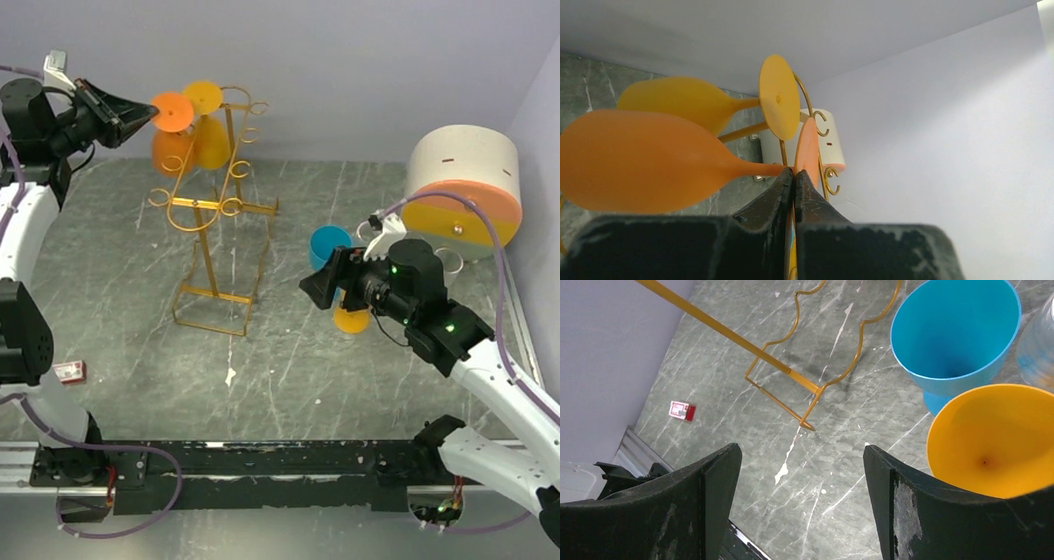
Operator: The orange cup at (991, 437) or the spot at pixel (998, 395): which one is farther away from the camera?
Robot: orange cup at (991, 437)
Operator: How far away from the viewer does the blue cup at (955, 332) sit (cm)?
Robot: 23.3
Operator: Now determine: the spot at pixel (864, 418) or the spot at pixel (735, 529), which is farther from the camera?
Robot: spot at pixel (735, 529)
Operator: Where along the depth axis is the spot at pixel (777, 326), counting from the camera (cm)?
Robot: 49.2
